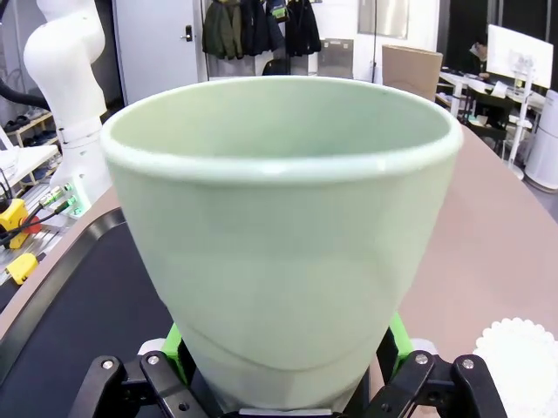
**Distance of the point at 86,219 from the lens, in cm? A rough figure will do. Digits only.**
32

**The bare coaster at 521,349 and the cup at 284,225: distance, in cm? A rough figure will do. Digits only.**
24

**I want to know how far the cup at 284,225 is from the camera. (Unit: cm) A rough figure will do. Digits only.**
5

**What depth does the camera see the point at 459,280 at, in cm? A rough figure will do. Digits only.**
23

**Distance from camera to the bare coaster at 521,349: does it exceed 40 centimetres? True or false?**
false

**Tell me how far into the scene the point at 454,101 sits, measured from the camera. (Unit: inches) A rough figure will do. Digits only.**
88

